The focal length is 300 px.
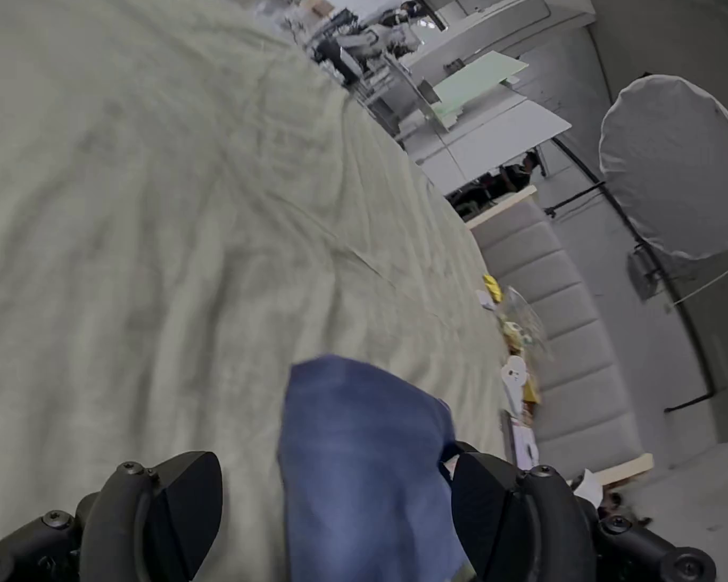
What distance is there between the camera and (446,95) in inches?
137.94

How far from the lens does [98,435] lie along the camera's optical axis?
8.0 centimetres

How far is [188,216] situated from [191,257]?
0.033m

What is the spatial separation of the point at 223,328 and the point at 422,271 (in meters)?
0.392

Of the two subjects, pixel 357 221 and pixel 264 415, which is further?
pixel 357 221

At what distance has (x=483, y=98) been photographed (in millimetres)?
3394

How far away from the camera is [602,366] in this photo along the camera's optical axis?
77.2 centimetres

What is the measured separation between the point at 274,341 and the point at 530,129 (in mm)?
3358

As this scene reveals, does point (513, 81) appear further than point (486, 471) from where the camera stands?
Yes

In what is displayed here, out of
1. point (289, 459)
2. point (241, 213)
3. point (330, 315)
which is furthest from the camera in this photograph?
point (330, 315)

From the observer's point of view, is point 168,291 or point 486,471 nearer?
point 486,471

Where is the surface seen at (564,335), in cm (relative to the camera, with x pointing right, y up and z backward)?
(69.6, -13.9, -90.0)

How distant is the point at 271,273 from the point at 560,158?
962.7 centimetres

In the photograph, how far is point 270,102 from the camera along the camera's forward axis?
348 mm

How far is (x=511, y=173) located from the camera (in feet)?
12.519

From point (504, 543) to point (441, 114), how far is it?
4.121 metres

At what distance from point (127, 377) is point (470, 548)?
15.3cm

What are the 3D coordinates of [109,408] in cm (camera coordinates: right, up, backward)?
(-10.5, -4.7, -8.9)

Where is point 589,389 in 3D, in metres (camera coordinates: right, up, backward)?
(0.732, -0.292, -0.770)

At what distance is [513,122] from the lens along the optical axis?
2.757 meters

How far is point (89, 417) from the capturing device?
8.0 centimetres

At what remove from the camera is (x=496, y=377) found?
0.653 metres

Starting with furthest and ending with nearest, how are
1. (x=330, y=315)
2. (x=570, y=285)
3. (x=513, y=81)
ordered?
(x=513, y=81), (x=570, y=285), (x=330, y=315)
